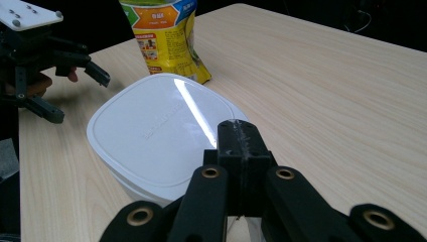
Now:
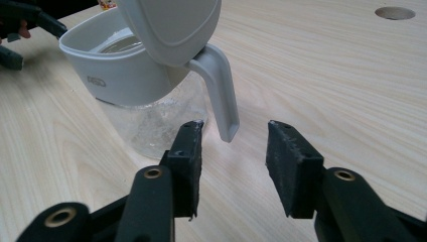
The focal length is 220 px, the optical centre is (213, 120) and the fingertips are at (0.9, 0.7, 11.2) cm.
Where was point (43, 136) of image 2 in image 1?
[75, 195]
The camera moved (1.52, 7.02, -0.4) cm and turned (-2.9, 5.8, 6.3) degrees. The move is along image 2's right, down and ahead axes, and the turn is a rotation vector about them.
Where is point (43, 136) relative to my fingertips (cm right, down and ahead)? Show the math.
In image 1: (75, 195)
Lens distortion: small
Corrected for the turn = (75, 195) rotated by (2.9, -5.8, -6.3) degrees = (54, 204)
Disparity in y = 204 - 136 = 68 px
Pixels from centre = 204 - 120 = 84 px
Depth = (focal length * move down - pixels from centre * move ahead) / disparity = (220 * 7.02 - 84 * (-0.4)) / 68 = (1544.4 - (-33.6)) / 68 = 1578 / 68 = 23.2 cm
Right of the camera ≈ -18.1 cm
Down from the camera ≈ 1.7 cm
Offset = (right, down, depth) - fingertips = (-18.1, 1.7, 23.2) - (0.9, 0.7, 11.2) = (-19.0, 1.0, 12.0) cm
Between the fingers? no
